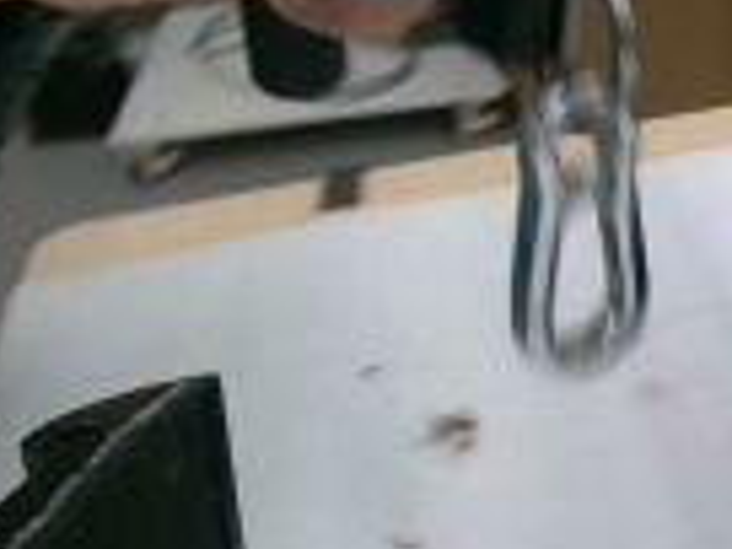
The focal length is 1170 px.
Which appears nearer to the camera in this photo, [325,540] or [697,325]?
[325,540]

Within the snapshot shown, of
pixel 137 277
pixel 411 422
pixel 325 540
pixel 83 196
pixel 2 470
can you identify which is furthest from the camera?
pixel 83 196

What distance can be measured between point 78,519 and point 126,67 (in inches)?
100.04

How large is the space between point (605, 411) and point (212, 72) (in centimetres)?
210.6

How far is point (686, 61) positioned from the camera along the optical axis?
1999 millimetres

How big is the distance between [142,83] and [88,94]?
4.35 inches

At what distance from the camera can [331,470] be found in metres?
0.411

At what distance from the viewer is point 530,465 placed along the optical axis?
1.279ft

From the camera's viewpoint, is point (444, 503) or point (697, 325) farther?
point (697, 325)

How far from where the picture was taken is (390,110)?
2179mm

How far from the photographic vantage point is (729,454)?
1.222 ft

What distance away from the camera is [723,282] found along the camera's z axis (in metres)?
0.462

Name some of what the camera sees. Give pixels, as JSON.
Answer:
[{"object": "clip", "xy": [578, 223]}]

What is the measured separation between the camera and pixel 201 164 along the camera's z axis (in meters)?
2.247

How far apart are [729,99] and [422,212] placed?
1.611 m

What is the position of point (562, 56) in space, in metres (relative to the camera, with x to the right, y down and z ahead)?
(0.028, -0.031, 0.167)

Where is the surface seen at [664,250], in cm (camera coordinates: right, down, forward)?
(12.6, -1.1, 49.0)

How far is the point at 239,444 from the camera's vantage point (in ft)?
1.427
